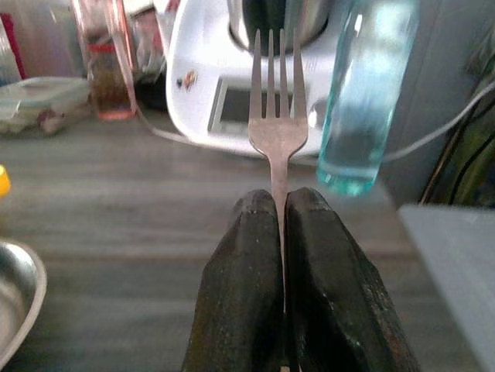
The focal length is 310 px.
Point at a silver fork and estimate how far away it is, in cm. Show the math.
Pixel: (277, 137)
Edges: (253, 146), (302, 146)
Size in the image = 302 − 253 = 49 px
Real size ≈ 1.8 cm
Distance from the camera = focal length × real size ÷ size in the image = 310 × 1.8 ÷ 49 = 11.4 cm
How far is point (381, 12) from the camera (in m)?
0.254
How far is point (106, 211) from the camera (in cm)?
30.5
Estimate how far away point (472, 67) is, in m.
0.573
